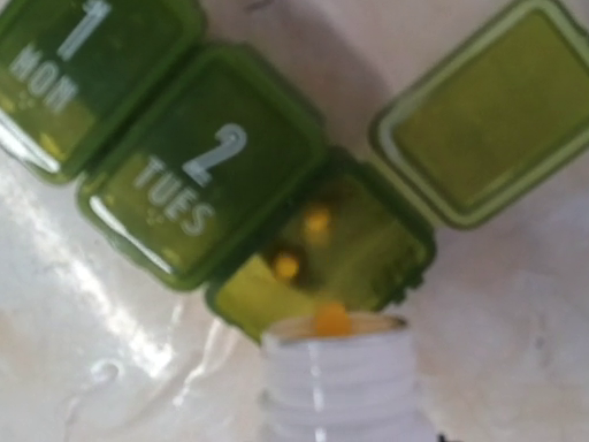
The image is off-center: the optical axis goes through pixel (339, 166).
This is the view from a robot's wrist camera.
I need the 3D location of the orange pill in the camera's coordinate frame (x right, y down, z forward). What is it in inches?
[0.0, 0.9, 3.4]

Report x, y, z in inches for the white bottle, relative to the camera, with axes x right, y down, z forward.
[0.0, 1.2, 3.0]

